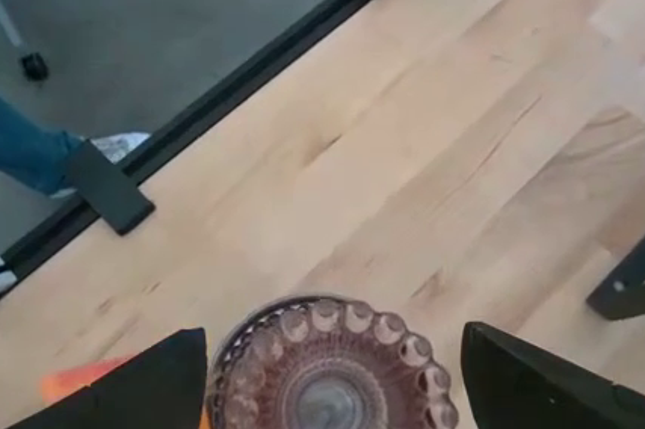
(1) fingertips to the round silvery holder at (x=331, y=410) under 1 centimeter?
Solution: no
